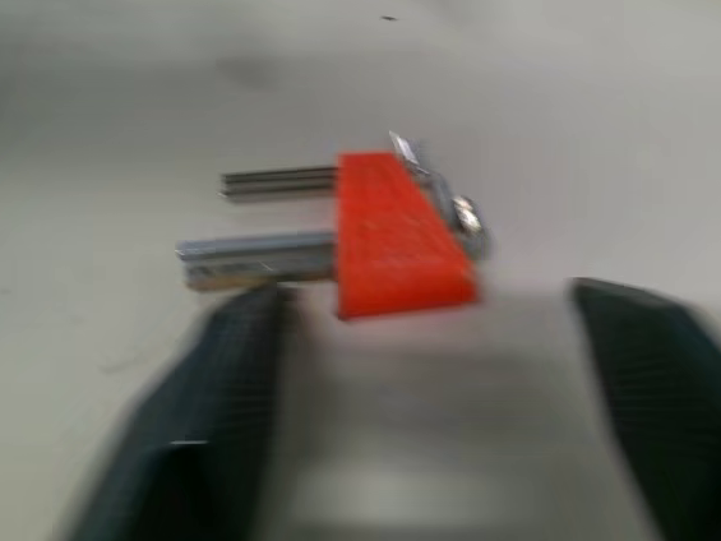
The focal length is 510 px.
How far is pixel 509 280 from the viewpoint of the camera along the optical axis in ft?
0.347

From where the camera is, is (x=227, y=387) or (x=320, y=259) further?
(x=320, y=259)

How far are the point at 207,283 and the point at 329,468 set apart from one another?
45mm

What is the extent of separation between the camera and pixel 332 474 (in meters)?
0.083

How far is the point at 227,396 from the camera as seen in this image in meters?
0.067

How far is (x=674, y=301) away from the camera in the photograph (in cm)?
7.6

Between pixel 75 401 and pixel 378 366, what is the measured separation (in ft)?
0.172

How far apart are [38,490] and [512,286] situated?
0.089m

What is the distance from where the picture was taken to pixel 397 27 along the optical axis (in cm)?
16.3

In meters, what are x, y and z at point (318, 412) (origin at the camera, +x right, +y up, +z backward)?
(-0.007, -0.025, -0.089)

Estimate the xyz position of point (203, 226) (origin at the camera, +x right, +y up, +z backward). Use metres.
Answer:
(-0.034, 0.010, -0.111)

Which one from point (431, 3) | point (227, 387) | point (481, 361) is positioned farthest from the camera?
point (431, 3)

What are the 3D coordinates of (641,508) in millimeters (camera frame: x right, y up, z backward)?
(41, -34, -71)

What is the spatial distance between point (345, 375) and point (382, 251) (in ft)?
0.083

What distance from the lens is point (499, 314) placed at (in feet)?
0.333

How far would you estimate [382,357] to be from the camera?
0.317 feet

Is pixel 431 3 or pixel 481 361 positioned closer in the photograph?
pixel 481 361

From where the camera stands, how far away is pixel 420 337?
99mm

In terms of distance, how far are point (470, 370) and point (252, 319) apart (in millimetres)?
42

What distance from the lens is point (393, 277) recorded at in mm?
98

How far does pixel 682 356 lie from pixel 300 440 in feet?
0.198

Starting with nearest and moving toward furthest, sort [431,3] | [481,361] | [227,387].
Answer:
[227,387] → [481,361] → [431,3]

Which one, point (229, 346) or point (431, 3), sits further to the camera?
point (431, 3)
